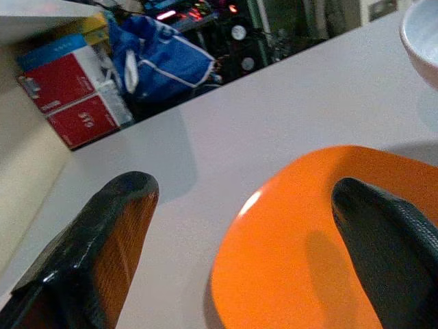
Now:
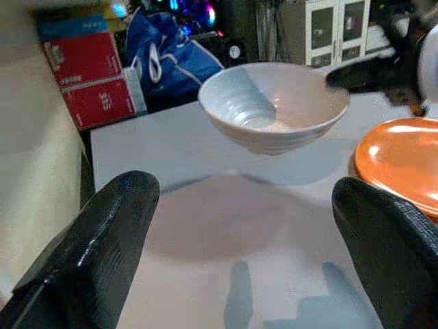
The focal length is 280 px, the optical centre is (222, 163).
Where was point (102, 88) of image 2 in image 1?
[81, 107]
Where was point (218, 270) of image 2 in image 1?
out of view
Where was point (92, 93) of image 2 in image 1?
[72, 114]
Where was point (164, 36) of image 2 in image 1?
[142, 40]
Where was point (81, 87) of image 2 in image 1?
[60, 110]
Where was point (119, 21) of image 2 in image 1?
[101, 31]
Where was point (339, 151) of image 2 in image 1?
[230, 201]
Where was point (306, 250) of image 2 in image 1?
out of view
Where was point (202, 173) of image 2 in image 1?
hidden
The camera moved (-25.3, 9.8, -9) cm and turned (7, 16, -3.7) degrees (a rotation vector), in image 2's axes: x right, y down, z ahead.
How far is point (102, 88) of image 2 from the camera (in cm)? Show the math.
Match in image 1: (81, 107)
Lens distortion: small
With the camera's turn undone = (81, 107) rotated by (-7, -16, 3.7) degrees = (-28, 121)
Parallax in x = -28 - 102 = -130 px
Pixels from centre = -28 - 222 = -250 px
Depth = (focal length * move right - pixels from centre * move ahead) / parallax = (280 * (-25.3) - (-250) * (-9)) / (-130) = (-7084 - 2250) / (-130) = -9334 / (-130) = 71.8 cm
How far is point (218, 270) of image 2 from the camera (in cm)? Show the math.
Match in image 1: out of view, so can't triangulate
Estimated depth: about 25.5 cm
